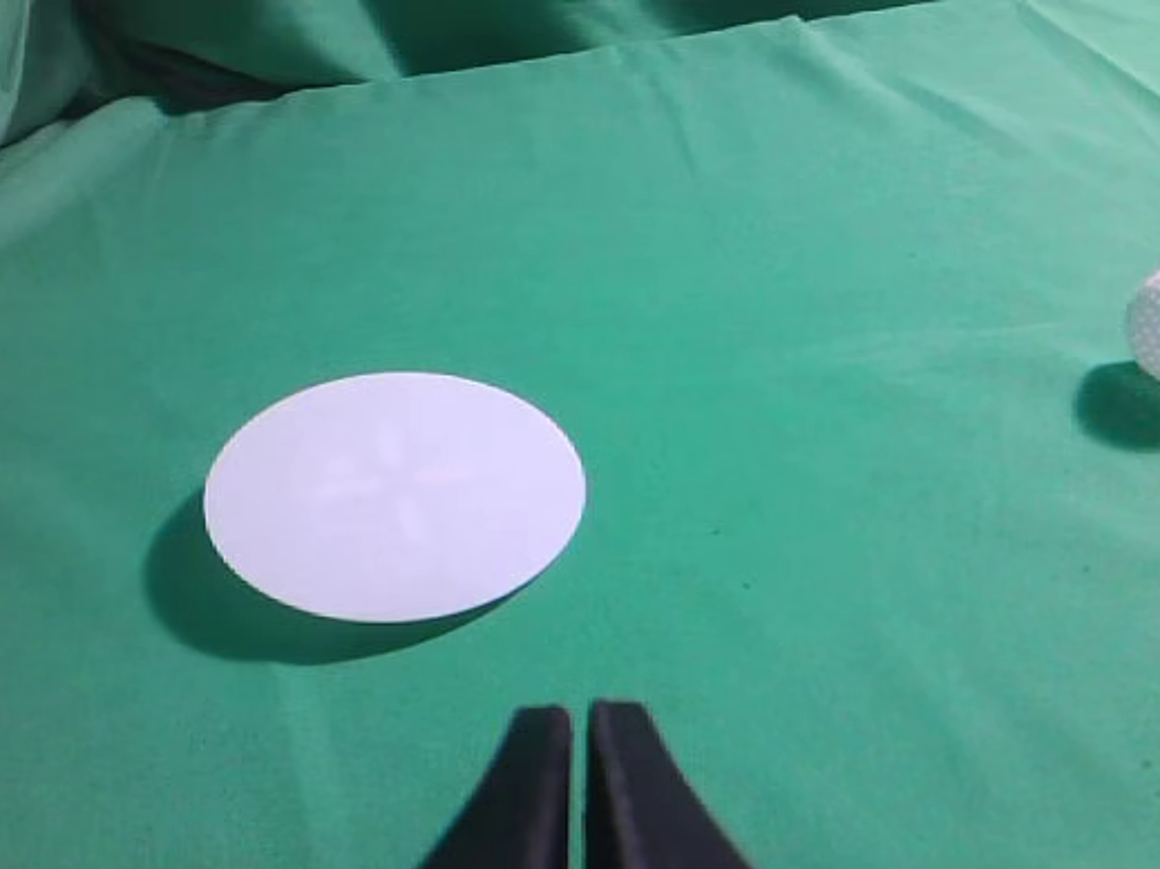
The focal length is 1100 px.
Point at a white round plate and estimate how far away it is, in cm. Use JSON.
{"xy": [396, 497], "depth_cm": 34.2}
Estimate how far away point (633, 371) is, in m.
0.397
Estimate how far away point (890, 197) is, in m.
0.480
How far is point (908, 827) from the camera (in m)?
0.246
